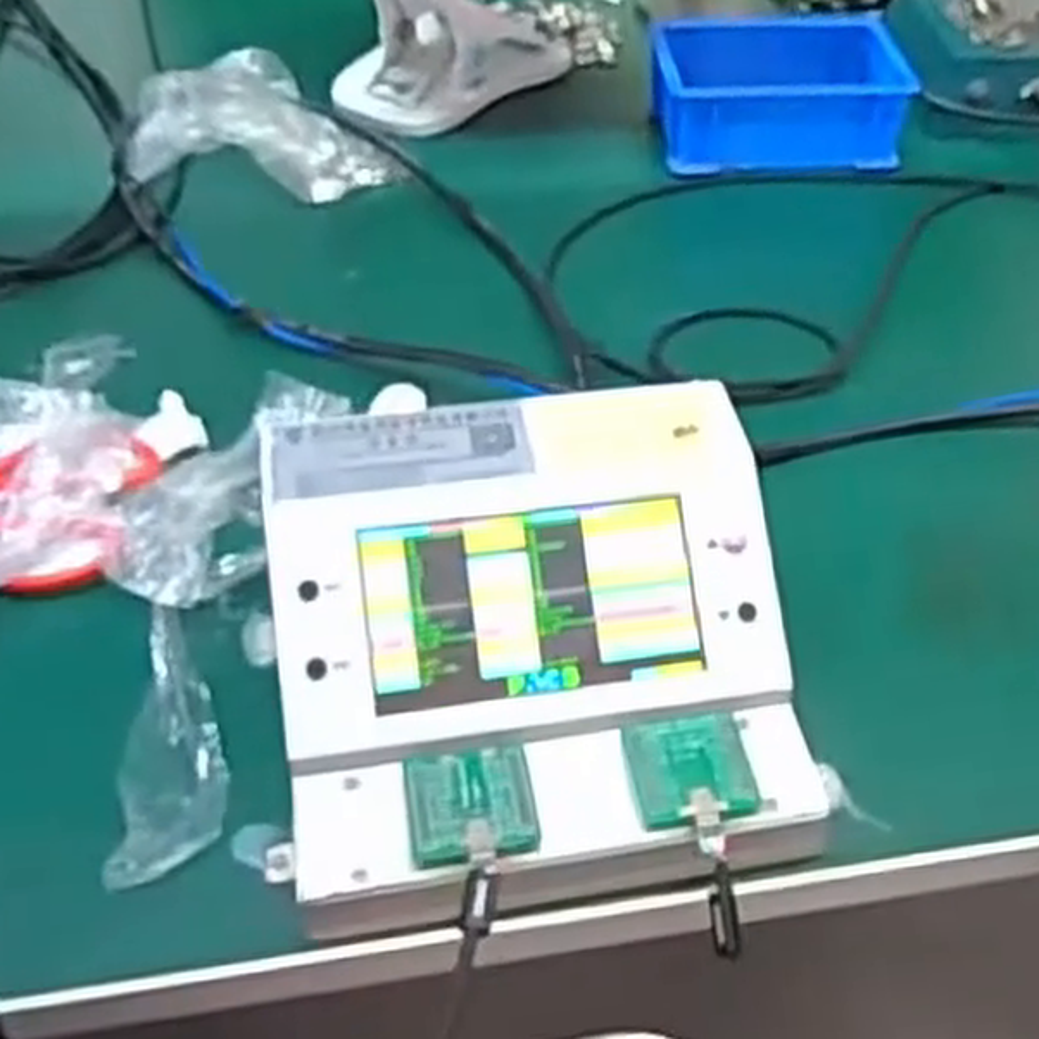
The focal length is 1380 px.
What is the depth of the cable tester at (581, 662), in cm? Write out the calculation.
Edges: (279, 691), (790, 648)
Physical size ≈ 17.4 cm
Size in the image = √((790 − 279)² + (691 − 648)²) = 513 px
Distance = focal length × physical size / size in the image = 1380 × 17.4 / 513 = 46.8 cm
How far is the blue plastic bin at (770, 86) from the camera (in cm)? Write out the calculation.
Edges: (652, 96), (919, 89)
Physical size ≈ 15.9 cm
Size in the image = √((919 − 652)² + (96 − 89)²) = 267 px
Distance = focal length × physical size / size in the image = 1380 × 15.9 / 267 = 82.2 cm
